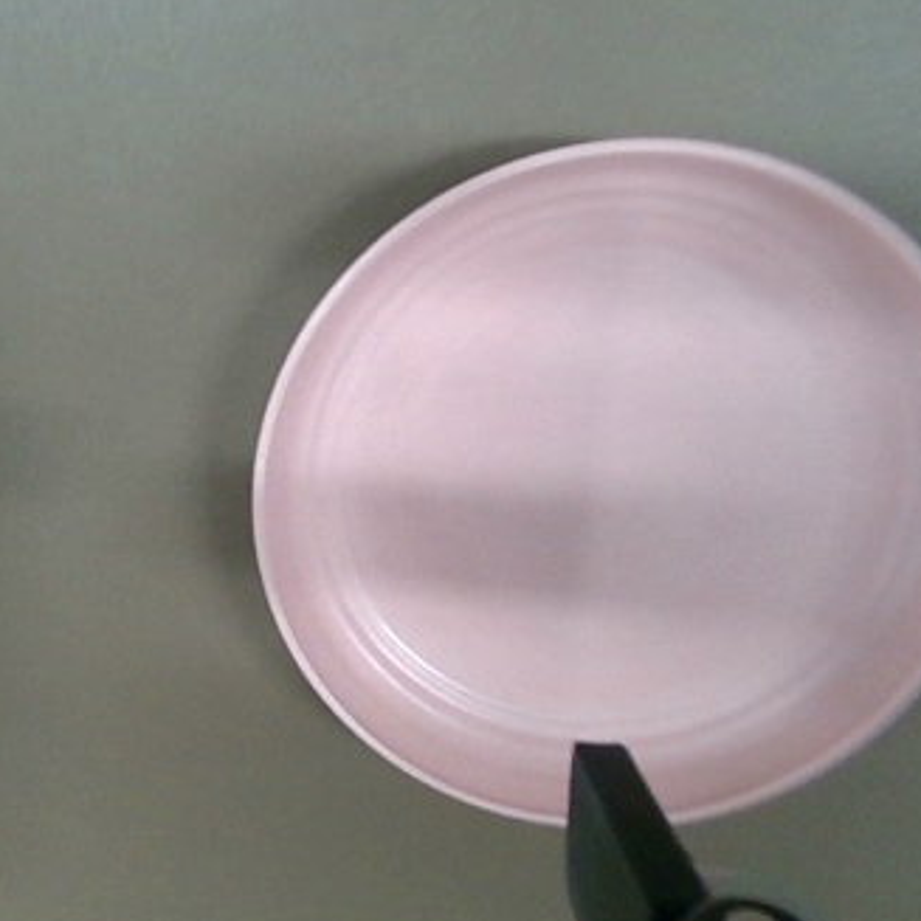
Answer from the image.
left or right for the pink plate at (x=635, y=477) right
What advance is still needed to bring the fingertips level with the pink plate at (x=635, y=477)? 15.4cm
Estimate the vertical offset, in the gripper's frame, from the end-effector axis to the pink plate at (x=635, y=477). 2.3cm up
